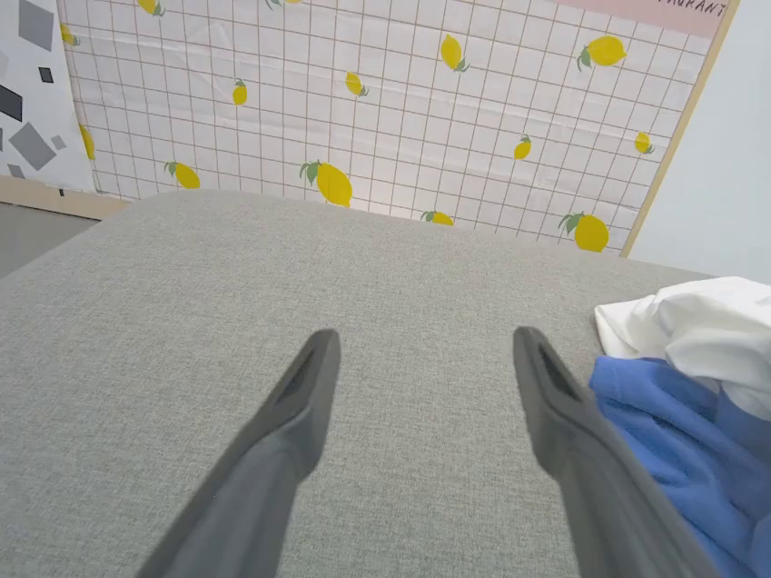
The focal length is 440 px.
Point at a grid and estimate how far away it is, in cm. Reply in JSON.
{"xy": [420, 139], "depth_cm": 92.3}
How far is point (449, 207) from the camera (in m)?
0.998
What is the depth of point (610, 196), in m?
0.952
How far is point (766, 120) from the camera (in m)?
1.004
